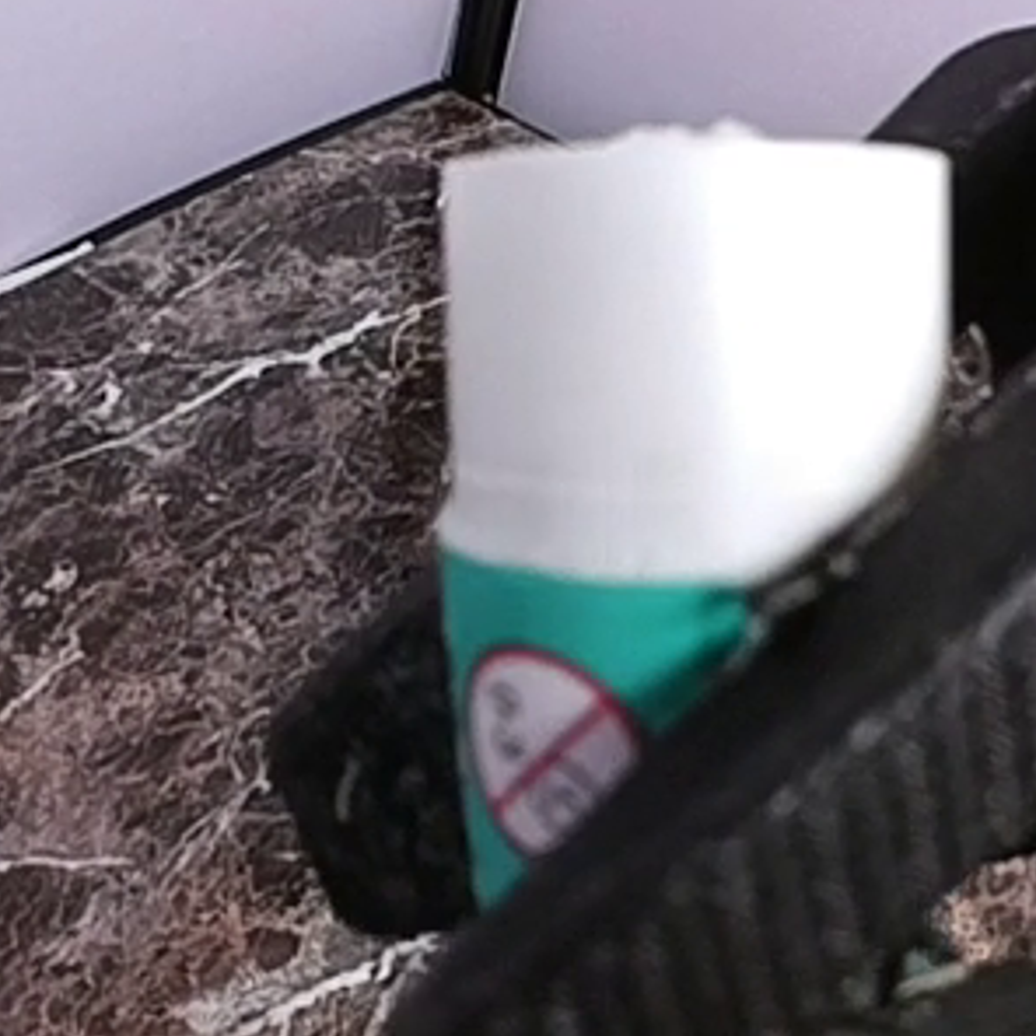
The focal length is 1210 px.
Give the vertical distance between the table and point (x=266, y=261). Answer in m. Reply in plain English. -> Relative to the table, the height of point (x=266, y=261) is 0.000m.
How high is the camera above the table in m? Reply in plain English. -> The camera is 0.360m above the table.
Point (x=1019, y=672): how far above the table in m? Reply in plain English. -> Relative to the table, the height of point (x=1019, y=672) is 0.332m.
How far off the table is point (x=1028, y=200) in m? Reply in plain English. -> Relative to the table, the height of point (x=1028, y=200) is 0.328m.
